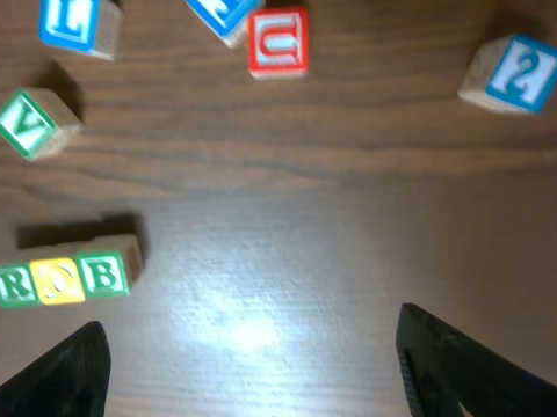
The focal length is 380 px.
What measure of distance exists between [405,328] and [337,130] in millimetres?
159

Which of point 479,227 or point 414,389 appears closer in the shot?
point 414,389

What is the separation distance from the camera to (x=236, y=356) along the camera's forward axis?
10.81 inches

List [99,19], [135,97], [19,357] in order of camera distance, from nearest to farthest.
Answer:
[99,19] < [135,97] < [19,357]

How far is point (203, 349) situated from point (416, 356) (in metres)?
0.22

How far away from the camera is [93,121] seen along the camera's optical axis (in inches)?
8.97

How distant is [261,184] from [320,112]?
5.7 centimetres

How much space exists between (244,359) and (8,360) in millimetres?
187

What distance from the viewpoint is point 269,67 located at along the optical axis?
194 mm

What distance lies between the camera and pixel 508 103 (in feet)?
0.66

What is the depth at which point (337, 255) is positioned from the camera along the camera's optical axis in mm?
254

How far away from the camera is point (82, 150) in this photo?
0.23 m

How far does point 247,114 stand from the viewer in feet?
0.75

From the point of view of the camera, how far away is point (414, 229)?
0.25 m

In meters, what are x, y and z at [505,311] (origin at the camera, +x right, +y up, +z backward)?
(0.150, -0.069, -0.267)

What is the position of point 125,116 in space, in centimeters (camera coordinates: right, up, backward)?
(-9.6, 5.8, -22.8)

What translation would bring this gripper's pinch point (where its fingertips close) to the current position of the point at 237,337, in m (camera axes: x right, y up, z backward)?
(-0.020, -0.059, -0.176)

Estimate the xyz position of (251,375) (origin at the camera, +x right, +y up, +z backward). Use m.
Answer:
(-0.021, -0.125, -0.279)

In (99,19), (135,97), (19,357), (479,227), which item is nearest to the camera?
(99,19)

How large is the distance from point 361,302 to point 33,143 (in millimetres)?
230

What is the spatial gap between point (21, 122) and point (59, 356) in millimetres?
183

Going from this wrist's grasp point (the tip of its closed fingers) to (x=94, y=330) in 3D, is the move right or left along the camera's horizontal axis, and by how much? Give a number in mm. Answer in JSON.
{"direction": "left", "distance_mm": 33}

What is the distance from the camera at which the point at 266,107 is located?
0.750 ft

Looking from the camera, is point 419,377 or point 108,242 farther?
point 108,242

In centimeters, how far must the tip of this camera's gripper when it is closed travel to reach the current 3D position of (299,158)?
15.9

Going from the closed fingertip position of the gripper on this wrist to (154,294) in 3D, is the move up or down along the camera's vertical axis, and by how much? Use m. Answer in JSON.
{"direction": "down", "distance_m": 0.027}

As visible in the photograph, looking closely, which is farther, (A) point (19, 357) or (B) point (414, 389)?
(A) point (19, 357)
